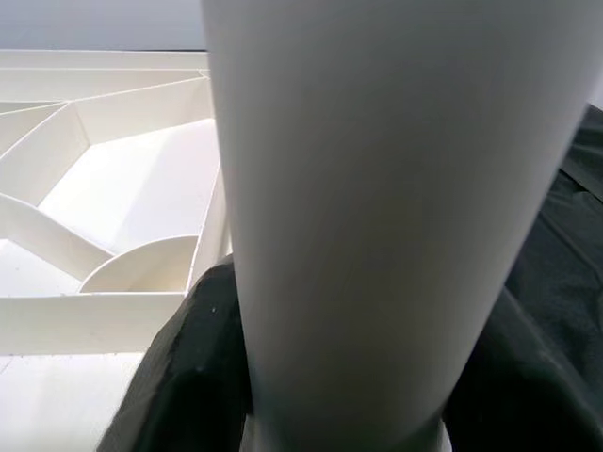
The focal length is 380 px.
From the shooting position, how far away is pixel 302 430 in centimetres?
6.1

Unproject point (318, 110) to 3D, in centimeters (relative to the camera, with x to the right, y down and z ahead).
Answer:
(0.2, -1.3, 4.6)

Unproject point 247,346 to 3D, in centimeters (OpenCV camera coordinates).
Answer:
(-0.8, 2.0, 6.0)

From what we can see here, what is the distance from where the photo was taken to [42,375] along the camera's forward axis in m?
0.12

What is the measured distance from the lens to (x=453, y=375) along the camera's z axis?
57mm

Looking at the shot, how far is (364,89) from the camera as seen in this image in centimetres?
4.4

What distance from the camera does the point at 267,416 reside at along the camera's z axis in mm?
63

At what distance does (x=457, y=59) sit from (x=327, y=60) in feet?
0.05

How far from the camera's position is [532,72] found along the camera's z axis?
1.70 inches

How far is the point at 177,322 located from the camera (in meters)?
0.06

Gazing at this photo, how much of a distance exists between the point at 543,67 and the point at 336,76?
0.02 meters

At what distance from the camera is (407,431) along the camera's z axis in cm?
5.9

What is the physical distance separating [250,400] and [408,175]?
45 millimetres

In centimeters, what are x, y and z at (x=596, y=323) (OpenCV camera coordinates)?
(11.2, 3.9, 14.4)

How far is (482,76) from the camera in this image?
0.04m

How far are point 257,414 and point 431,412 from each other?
0.03 metres
